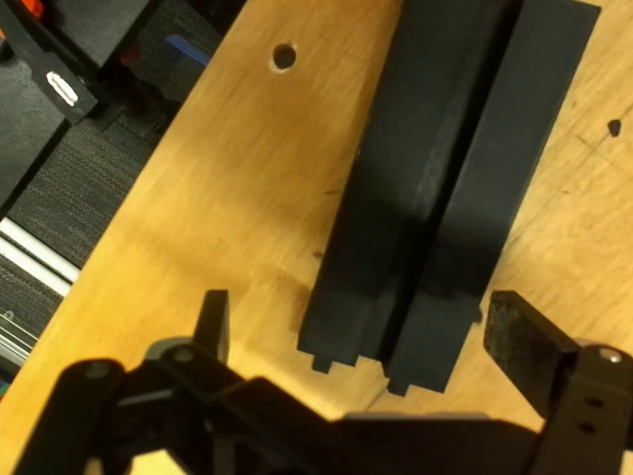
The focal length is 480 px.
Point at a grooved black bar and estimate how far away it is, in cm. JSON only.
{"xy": [446, 28], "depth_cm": 17.0}
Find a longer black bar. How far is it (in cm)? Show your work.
Location: (554, 25)
Endpoints: (457, 184), (517, 208)
Apparent span = sqrt((517 - 457)^2 + (208 - 184)^2) = 65 px
True span: about 2.4 cm
Distance from the camera = focal length * true span / apparent span = 480 * 2.4 / 65 = 17.7 cm
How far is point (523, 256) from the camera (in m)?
0.200
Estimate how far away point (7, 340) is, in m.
1.210
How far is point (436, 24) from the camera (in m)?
0.171
